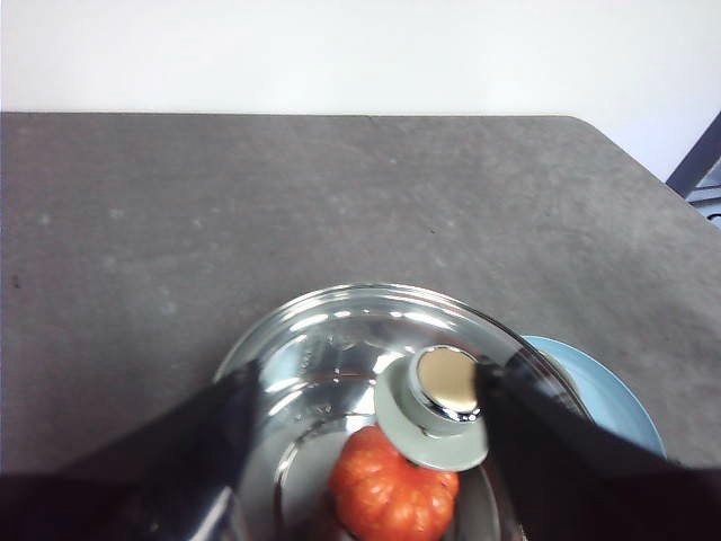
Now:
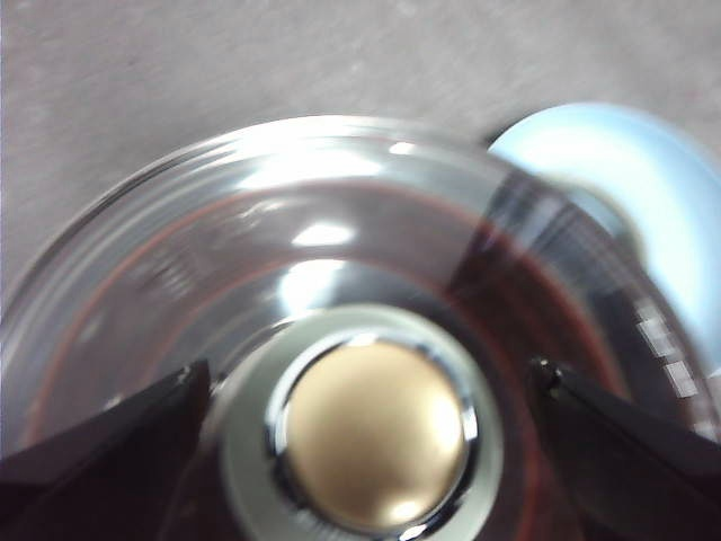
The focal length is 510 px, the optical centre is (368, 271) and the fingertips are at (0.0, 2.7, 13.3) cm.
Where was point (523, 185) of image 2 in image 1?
[525, 350]
